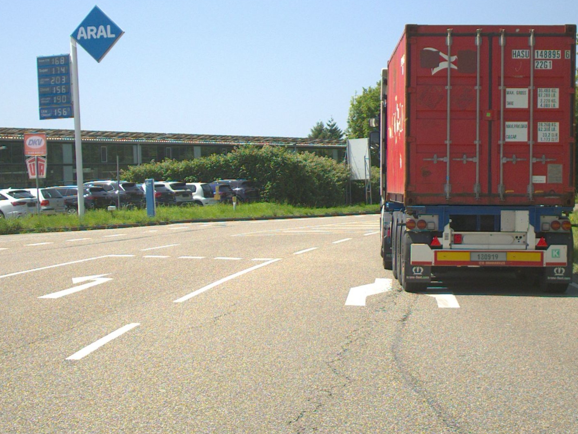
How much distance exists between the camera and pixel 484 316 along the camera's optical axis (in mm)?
17209

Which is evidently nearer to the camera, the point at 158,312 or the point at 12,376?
the point at 12,376

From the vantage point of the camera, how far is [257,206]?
6561 cm

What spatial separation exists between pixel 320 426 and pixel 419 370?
120 inches

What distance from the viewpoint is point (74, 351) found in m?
13.0

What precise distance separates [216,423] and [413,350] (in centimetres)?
482

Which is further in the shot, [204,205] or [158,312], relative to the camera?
[204,205]

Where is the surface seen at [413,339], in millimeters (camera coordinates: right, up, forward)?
(1297, -1265, 14604)

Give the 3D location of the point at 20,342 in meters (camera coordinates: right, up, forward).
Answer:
(-2.63, -1.22, 13.64)

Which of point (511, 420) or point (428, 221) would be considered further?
point (428, 221)

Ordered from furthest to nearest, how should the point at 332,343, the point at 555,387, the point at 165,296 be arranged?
1. the point at 165,296
2. the point at 332,343
3. the point at 555,387

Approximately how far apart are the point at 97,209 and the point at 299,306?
34.0 metres

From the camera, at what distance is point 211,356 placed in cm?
1279

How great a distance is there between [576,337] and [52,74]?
3907cm

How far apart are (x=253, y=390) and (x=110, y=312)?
6.66 metres

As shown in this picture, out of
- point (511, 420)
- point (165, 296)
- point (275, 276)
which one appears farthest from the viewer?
point (275, 276)

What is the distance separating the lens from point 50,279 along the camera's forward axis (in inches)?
872

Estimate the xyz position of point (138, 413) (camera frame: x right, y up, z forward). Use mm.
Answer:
(-1024, -1334, 9544)

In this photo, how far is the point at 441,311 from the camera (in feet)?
59.3

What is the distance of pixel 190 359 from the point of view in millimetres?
12530

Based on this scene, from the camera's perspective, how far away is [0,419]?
29.9 feet

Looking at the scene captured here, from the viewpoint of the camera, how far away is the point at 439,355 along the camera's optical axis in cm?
1322

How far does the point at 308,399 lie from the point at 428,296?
981cm
